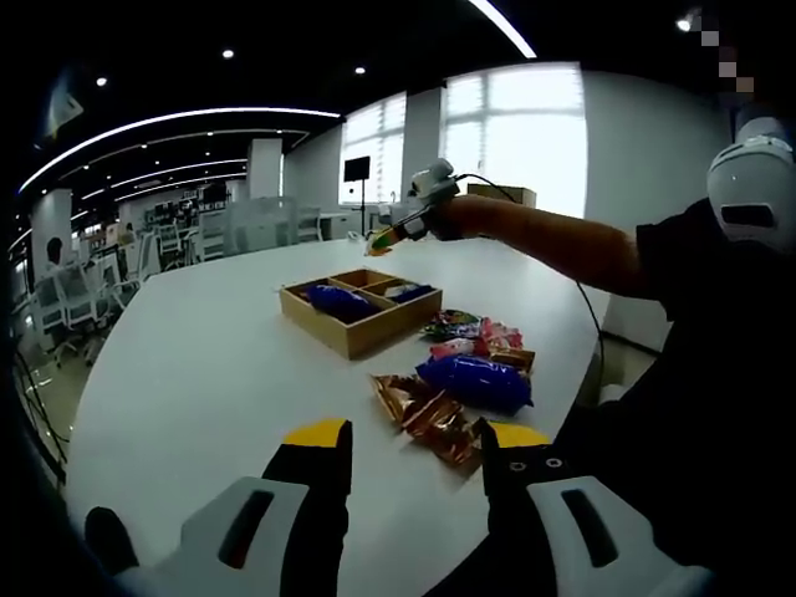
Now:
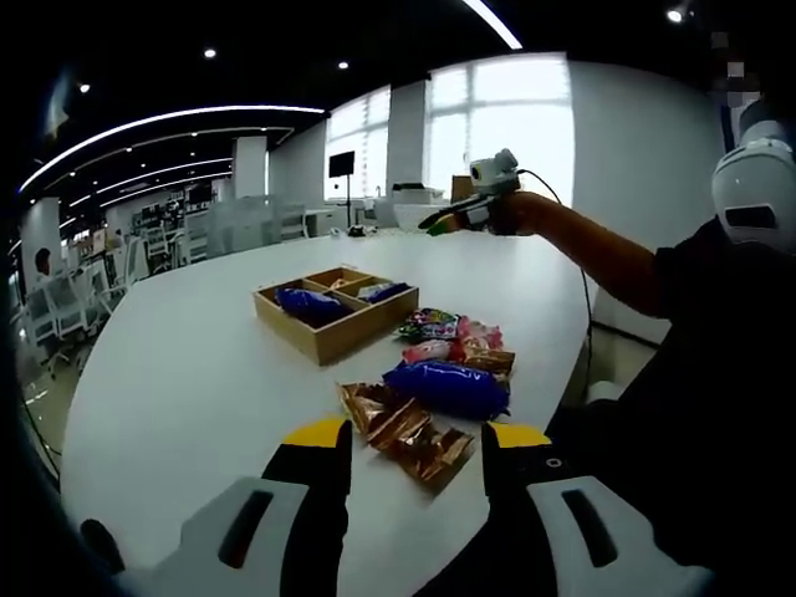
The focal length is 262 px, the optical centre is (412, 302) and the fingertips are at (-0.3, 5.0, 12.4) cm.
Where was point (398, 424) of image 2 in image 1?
[431, 413]
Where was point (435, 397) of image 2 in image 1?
[465, 389]
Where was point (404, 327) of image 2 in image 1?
[430, 326]
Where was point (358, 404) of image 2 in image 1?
[392, 395]
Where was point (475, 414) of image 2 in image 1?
[502, 405]
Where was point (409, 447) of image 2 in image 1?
[443, 433]
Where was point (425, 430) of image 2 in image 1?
[457, 419]
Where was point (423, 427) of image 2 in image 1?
[455, 415]
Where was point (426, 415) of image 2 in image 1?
[457, 405]
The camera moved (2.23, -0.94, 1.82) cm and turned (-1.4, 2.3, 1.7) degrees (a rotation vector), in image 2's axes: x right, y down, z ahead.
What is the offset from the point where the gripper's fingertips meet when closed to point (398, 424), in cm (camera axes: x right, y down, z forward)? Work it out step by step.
Same point in image 1: (431, 413)
Lens distortion: too large to triangulate
Depth by eye ≈ 19.7 cm
Right of the camera ≈ -1.2 cm
Down from the camera ≈ 10.0 cm
Offset = (right, down, depth) − fingertips = (-1.2, 10.0, 19.7) − (-0.3, 5.0, 12.4) = (-0.9, 5.0, 7.3) cm
Between the fingers? no
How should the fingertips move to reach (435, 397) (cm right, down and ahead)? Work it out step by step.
Same point in image 1: (465, 389)
Lens distortion: too large to triangulate
Depth by eye ≈ 22.1 cm
Right of the camera ≈ 2.1 cm
Down from the camera ≈ 8.5 cm
Offset = (right, down, depth) − fingertips = (2.1, 8.5, 22.1) − (-0.3, 5.0, 12.4) = (2.4, 3.5, 9.7) cm
Between the fingers? no
